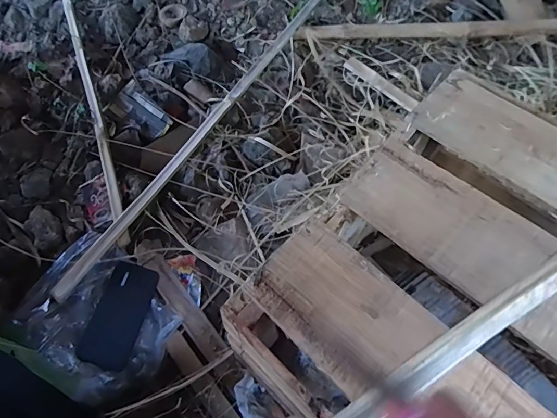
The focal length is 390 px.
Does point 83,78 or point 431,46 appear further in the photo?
point 431,46

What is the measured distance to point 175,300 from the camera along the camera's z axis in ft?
2.123

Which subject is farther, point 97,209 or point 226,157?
point 226,157

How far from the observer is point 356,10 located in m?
0.972

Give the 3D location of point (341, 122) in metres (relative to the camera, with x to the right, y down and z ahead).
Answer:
(0.128, -0.185, 0.839)

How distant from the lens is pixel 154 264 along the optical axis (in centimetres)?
67.1

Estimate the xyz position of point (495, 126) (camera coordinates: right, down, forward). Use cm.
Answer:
(20.9, -8.4, 41.3)

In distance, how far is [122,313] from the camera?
620mm

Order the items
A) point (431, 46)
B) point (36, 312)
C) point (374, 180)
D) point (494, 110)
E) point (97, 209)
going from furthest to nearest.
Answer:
1. point (431, 46)
2. point (97, 209)
3. point (36, 312)
4. point (494, 110)
5. point (374, 180)

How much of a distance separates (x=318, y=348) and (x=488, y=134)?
26.6 centimetres

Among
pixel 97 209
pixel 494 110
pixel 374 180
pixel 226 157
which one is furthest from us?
pixel 226 157

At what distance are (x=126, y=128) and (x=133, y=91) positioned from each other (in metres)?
0.105

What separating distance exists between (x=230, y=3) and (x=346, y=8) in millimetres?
290

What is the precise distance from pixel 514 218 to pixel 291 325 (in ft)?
0.700

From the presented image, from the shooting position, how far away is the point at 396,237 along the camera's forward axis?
0.357m

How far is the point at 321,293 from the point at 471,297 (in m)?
0.114

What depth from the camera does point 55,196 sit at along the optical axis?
71.0 cm

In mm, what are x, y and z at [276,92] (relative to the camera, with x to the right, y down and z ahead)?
(-9, -263, 867)

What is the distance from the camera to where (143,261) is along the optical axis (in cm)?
67.5

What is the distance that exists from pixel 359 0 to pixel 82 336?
0.954m

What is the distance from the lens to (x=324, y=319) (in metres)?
0.320

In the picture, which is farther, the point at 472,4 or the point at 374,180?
the point at 472,4

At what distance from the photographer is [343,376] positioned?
0.997ft
